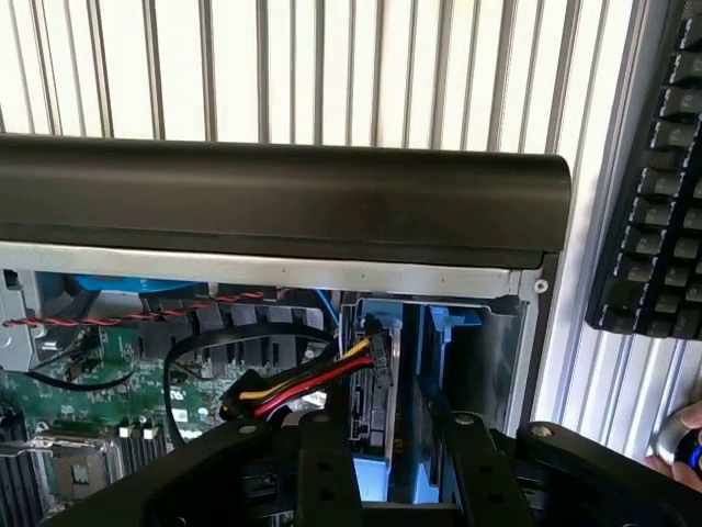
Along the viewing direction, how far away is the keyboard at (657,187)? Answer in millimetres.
The keyboard at (657,187) sits about 261 mm away.
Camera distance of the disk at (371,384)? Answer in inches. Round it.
The camera is 7 in from the disk at (371,384).
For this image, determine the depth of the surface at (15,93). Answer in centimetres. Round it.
Around 31 cm.
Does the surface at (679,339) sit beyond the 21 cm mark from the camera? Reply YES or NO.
YES
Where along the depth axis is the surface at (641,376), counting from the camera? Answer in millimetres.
337 mm or so.
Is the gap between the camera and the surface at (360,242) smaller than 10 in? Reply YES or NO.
YES
